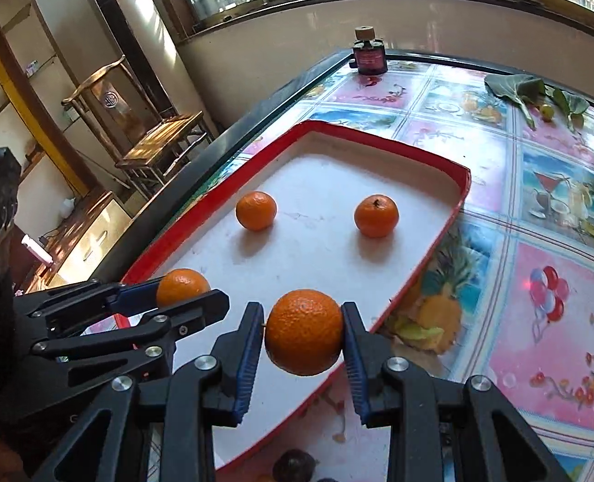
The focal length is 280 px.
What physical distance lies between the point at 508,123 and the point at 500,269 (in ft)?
0.713

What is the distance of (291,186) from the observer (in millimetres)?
275

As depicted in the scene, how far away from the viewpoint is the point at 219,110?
178.6 cm

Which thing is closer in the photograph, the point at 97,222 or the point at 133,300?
the point at 133,300

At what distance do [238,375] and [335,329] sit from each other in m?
0.044

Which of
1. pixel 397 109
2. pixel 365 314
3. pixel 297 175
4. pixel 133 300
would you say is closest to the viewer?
pixel 133 300

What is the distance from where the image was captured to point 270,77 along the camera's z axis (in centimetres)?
139.2

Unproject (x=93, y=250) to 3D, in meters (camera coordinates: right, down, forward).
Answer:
(-1.124, 0.052, 1.264)

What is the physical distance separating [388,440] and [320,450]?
1.58 inches

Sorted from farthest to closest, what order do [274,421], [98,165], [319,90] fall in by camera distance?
[98,165]
[319,90]
[274,421]

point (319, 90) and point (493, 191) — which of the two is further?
point (319, 90)

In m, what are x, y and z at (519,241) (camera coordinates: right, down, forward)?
(0.173, 0.001, 0.170)

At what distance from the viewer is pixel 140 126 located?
128.8 cm

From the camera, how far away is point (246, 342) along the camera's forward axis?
9.1cm

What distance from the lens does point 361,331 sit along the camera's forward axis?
0.097 m

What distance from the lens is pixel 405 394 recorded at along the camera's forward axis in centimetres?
6.4

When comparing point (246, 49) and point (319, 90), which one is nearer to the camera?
point (319, 90)

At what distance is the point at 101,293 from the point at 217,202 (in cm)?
17.5

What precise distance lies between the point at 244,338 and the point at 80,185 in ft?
6.434

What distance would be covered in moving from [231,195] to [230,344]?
211 millimetres

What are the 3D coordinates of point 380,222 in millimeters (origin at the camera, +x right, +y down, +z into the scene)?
(58, -13, 192)

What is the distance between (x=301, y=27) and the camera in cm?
104.6

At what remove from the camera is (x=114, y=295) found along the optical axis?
115mm
